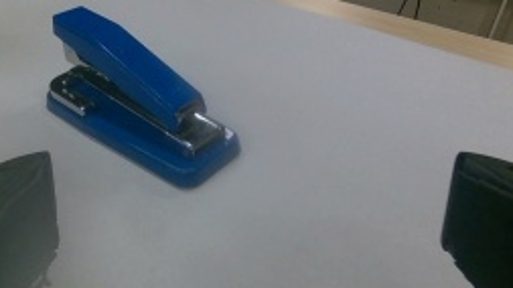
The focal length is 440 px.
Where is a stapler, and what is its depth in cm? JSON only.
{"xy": [120, 96], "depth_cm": 26.2}
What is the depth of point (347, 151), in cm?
25.6
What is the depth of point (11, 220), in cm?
7.2
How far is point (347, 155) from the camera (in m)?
0.253
